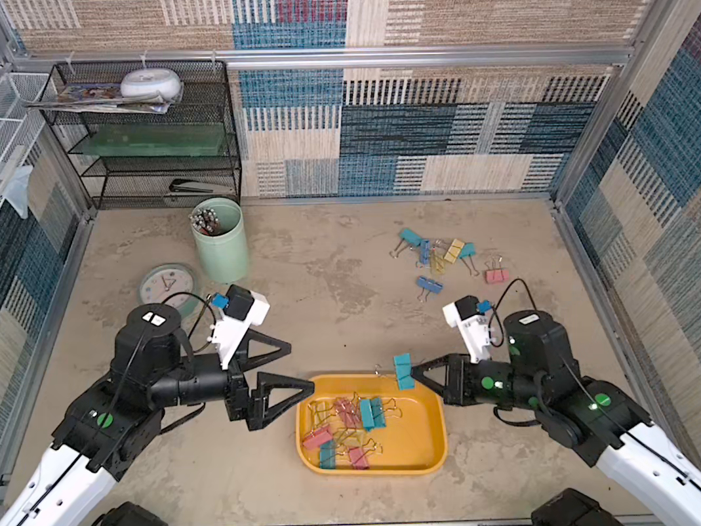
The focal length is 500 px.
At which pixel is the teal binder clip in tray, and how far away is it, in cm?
(328, 449), 83.6 cm
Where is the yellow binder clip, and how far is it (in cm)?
(321, 411), 87.8 cm
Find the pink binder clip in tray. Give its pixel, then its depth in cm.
(315, 440), 84.4 cm
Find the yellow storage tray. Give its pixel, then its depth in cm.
(328, 385), 92.3 cm
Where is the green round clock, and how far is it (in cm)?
(161, 281), 104.4 cm
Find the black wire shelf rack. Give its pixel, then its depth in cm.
(136, 134), 102.2 cm
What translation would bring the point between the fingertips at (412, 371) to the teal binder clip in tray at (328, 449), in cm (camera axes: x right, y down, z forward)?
-12.2, 15.3, 9.0
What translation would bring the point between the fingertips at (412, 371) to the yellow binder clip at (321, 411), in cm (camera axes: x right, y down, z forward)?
-13.1, 10.3, 13.2
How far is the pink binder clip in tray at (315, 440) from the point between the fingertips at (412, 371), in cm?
22.3
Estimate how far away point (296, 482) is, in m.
0.826
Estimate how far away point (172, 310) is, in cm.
55.0
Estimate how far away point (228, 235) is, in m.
0.971
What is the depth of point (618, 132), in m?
1.047
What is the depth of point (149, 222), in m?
1.195
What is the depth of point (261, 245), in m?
1.146
